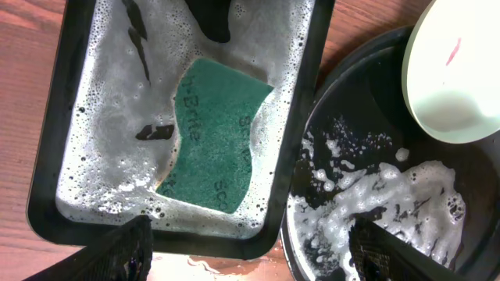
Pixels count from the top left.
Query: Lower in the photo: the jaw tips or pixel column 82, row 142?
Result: the jaw tips
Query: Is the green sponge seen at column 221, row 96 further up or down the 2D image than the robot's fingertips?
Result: up
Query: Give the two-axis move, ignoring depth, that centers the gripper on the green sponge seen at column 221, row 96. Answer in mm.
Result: left: 23 millimetres, then up: 15 millimetres
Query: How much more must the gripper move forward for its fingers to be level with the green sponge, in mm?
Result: 127 millimetres
